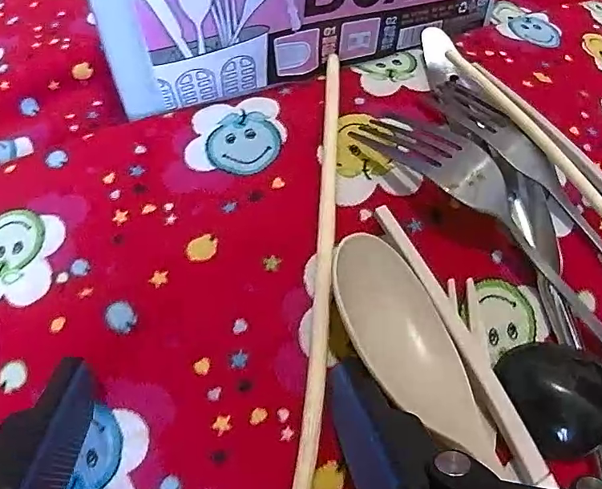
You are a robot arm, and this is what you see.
Q: Find the depth of the surface at (171, 140). (in cm) Roughly is fine.
A: Roughly 17 cm.
Q: Find the difference in distance from the camera, the surface at (13, 33) versus the surface at (476, 128). (in cm) Roughly is fine.
A: It's 5 cm farther away.
Q: Could you figure out which of the surface at (422, 86) and the surface at (384, 361) is farther away?
A: It's the surface at (422, 86).
Q: How far is the surface at (79, 414) from where the picture was taken? (in cm) Roughly is fine.
A: Its depth is about 10 cm.
